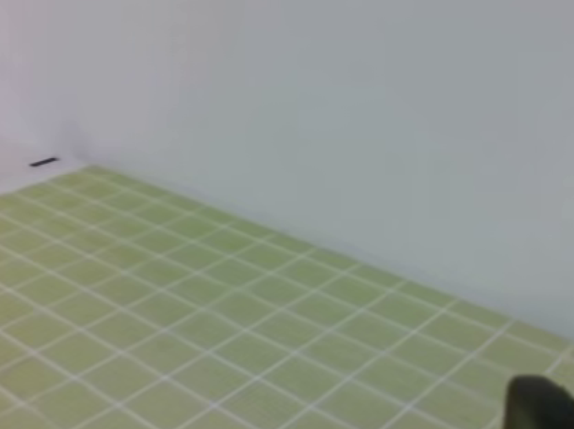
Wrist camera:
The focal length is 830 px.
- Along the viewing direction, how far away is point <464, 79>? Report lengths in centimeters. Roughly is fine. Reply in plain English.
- Point <464, 79> sits about 59 cm away.
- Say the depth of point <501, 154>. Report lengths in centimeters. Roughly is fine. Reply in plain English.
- Around 59 cm.
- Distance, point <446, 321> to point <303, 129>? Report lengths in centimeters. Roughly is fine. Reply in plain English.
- Around 20 cm, point to point.
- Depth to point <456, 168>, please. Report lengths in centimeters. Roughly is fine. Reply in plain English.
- Roughly 62 cm from the viewpoint.
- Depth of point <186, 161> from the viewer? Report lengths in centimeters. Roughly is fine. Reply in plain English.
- Looks like 83 cm.
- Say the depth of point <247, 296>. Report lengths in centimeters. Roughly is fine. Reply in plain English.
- Approximately 66 cm.
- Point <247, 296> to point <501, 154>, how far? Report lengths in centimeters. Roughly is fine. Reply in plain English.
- Approximately 22 cm.
